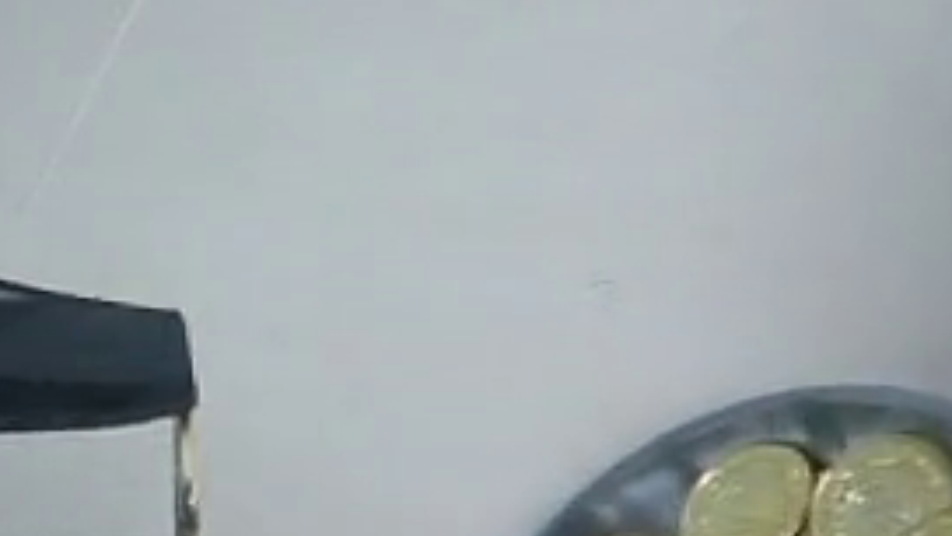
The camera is 13 inches above the work surface.
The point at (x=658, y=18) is 0 inches above the work surface.
